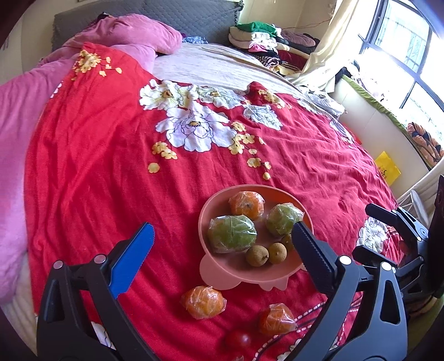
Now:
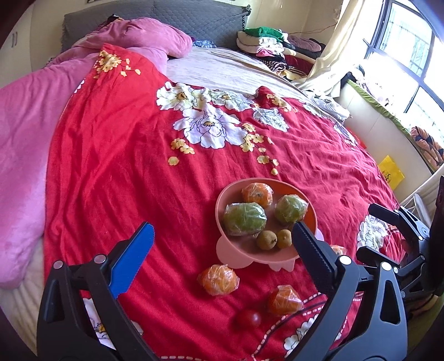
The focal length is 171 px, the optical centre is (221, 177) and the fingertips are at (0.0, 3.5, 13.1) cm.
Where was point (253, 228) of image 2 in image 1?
[241, 245]
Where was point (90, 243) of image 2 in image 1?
[70, 260]
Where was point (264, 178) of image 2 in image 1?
[255, 184]
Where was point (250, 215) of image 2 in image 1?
[237, 231]
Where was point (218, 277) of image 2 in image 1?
[201, 301]
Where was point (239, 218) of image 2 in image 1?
[225, 234]
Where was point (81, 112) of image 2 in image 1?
[56, 119]
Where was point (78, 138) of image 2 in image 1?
[53, 147]
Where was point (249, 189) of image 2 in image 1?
[238, 199]
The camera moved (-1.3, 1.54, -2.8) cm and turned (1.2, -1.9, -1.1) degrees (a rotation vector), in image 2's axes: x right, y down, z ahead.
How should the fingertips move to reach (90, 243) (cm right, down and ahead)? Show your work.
Same point in image 1: (70, 260)
Lens distortion: too large to triangulate
Depth ≈ 15.6 cm
Right of the camera ≈ -16.6 cm
Down from the camera ≈ 8.3 cm
From the fingertips = (right, down, depth) - fingertips = (-16.6, 8.3, 15.6) - (0.0, 3.5, 13.1) = (-16.6, 4.8, 2.5) cm
Between the fingers? no
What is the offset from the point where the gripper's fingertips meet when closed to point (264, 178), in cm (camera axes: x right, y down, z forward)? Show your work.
Same point in image 1: (255, 184)
Lens distortion: too large to triangulate
Depth ≈ 27.0 cm
Right of the camera = (x - centre x) · depth / focal length = (264 - 221) · 27.0 / 171 = 6.8 cm
Down from the camera = (y - centre y) · depth / focal length = (178 - 177) · 27.0 / 171 = 0.2 cm
From the fingertips = (right, down, depth) - fingertips = (6.8, 0.2, 27.0) - (0.0, 3.5, 13.1) = (6.8, -3.3, 13.9) cm
Between the fingers? no
